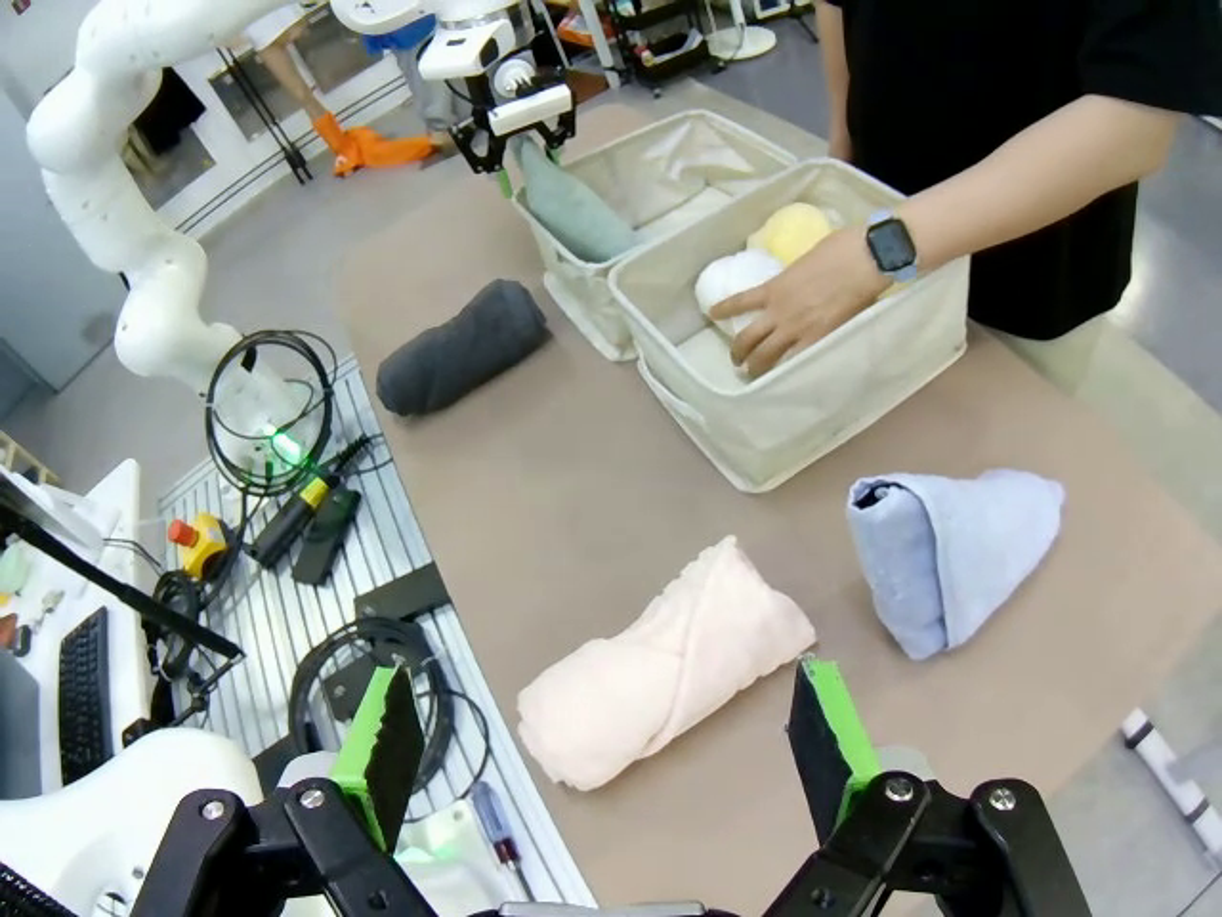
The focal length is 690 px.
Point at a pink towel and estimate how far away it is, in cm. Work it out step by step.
Position in the image: (631, 692)
Edge pixels: (540, 763), (770, 588)
Size in pixels = √((770 − 540)² + (763 − 588)²) = 289 px
True size ≈ 20.7 cm
Distance from the camera = focal length × true size ÷ size in pixels = 690 × 20.7 ÷ 289 = 49.4 cm
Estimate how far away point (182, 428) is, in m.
2.705
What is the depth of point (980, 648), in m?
0.478
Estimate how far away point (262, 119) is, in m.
3.468
